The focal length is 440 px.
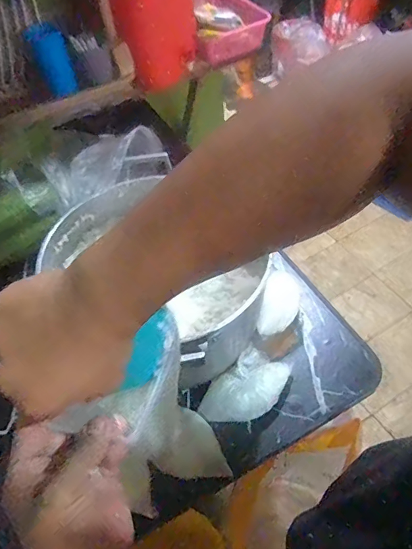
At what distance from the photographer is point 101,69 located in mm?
999

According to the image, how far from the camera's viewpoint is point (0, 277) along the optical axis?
799 mm

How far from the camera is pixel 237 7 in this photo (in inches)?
49.34

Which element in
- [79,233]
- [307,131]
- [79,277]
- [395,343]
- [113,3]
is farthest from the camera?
[395,343]

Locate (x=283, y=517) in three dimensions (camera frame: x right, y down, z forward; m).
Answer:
(0.172, 0.532, 0.947)

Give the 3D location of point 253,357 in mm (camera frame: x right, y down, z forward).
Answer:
(69, 119, 624)

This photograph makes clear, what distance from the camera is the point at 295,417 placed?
617 mm

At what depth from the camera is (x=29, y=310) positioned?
10.11 inches

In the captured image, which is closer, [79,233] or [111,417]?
[111,417]

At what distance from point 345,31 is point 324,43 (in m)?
0.219

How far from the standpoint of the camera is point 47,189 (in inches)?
33.02

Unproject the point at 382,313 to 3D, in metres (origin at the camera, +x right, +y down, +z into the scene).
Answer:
(0.592, 0.132, 1.442)

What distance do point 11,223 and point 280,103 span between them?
726 mm

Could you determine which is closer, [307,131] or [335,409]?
[307,131]

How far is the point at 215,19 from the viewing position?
114.2 cm

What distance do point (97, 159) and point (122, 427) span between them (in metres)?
0.658

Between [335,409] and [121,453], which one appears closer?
[121,453]

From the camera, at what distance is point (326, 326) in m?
0.698

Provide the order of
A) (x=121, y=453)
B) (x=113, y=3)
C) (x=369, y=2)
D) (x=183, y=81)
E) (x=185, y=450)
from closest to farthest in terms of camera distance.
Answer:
(x=121, y=453) → (x=185, y=450) → (x=113, y=3) → (x=183, y=81) → (x=369, y=2)

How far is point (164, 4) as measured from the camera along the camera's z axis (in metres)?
0.959

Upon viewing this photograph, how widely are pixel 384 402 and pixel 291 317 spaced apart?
0.722 meters

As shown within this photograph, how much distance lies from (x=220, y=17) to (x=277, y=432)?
104.0 cm

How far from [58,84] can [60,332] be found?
901 mm
